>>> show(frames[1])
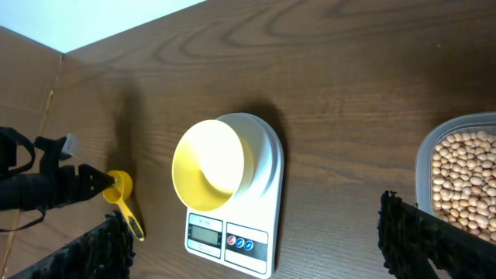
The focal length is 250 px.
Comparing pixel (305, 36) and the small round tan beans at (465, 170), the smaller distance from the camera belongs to the small round tan beans at (465, 170).
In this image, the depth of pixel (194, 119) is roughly 46.9 cm.
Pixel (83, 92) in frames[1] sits 72.4 cm from the camera.
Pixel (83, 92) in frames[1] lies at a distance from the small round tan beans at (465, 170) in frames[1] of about 84.9 cm.
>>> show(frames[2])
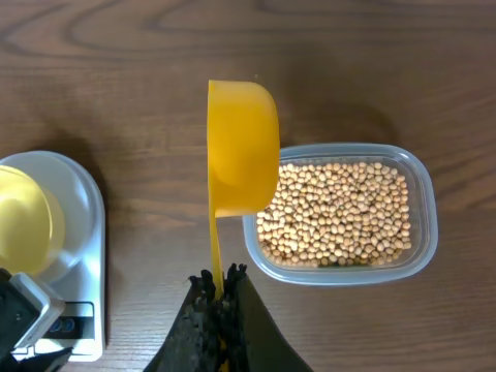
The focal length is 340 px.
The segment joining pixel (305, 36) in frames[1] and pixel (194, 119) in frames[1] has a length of 23.9 cm.
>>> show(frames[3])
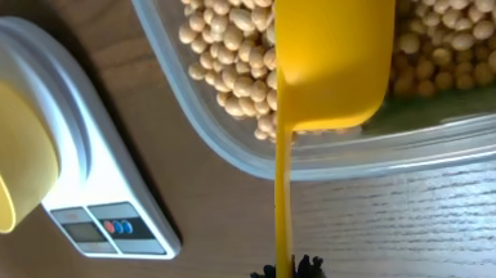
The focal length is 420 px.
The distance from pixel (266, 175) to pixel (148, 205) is 19.1 cm.
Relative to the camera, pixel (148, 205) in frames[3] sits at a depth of 32.6 cm.
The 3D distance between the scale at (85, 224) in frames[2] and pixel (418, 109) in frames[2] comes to 37.7 cm.
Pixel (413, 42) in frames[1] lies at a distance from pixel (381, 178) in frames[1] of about 16.9 cm.
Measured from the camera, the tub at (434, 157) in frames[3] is 12.0 cm away.
